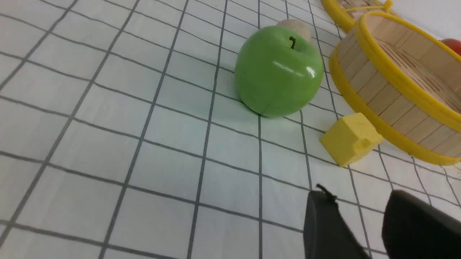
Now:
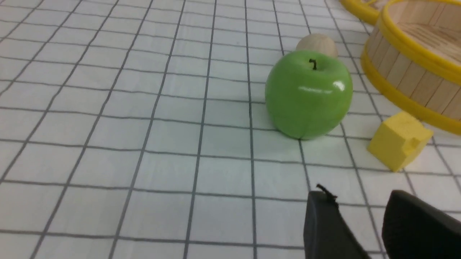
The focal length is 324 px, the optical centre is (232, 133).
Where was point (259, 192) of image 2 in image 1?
[210, 154]
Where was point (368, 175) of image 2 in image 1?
[317, 163]
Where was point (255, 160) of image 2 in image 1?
[212, 123]
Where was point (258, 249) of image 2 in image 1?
[199, 207]
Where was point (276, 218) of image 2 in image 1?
[222, 184]
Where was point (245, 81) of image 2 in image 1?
[217, 45]
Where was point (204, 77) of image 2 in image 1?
[175, 27]
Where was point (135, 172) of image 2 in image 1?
[79, 101]
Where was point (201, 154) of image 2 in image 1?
[156, 103]
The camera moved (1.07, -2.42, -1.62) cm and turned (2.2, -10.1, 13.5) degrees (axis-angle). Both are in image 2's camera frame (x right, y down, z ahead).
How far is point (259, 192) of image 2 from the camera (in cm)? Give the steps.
Same point in image 1: (210, 154)
Lens distortion: small
With the camera's turn undone = (210, 154) rotated by (-2.2, 10.1, -13.5) degrees = (274, 164)
Parallax in y = 164 − 192 = -28 px
Pixels from centre = 164 − 133 = 31 px
Depth = (focal length × move down − pixels from centre × move ahead) / parallax = (324 × (-2.42) − 31 × (-1.62)) / (-28) = (-784.08 − (-50.22)) / (-28) = -733.86 / (-28) = 26.2 cm
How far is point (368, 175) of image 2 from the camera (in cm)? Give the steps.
Same point in image 1: (317, 163)
Lens distortion: small
With the camera's turn undone = (317, 163) rotated by (-2.2, 10.1, -13.5) degrees = (388, 149)
Parallax in y = 149 − 175 = -26 px
Pixels from centre = 149 − 133 = 16 px
Depth = (focal length × move down − pixels from centre × move ahead) / parallax = (324 × (-2.42) − 16 × (-1.62)) / (-26) = (-784.08 − (-25.92)) / (-26) = -758.16 / (-26) = 29.2 cm
